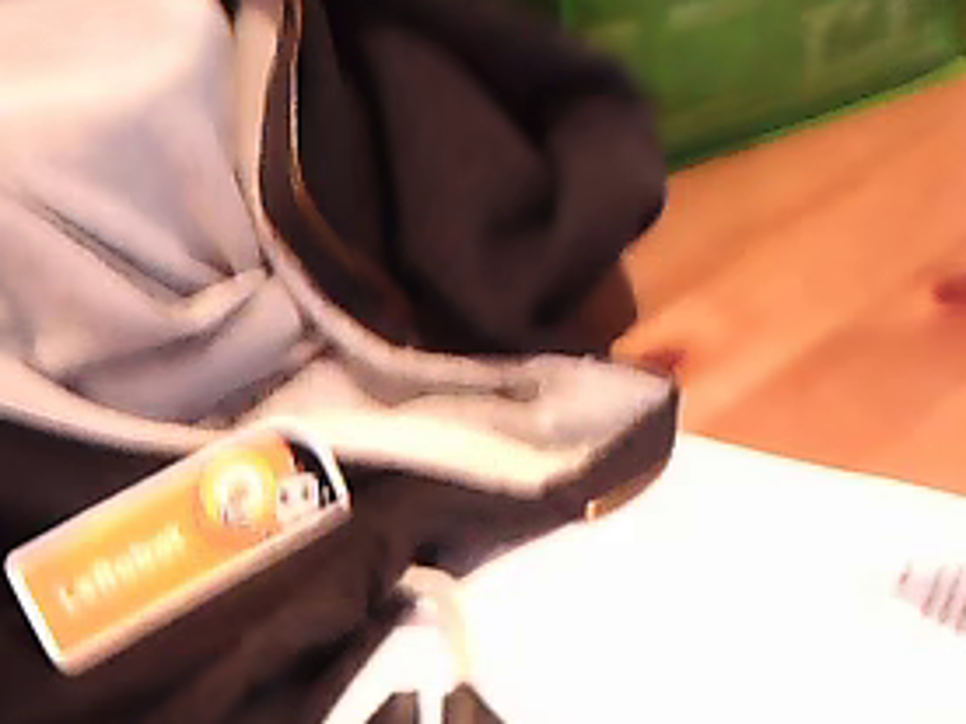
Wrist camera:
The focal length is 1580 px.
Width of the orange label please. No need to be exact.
That'd be about 0.04 metres.
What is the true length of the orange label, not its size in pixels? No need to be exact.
It's 0.10 metres long.
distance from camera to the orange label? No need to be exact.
0.46 metres, roughly.
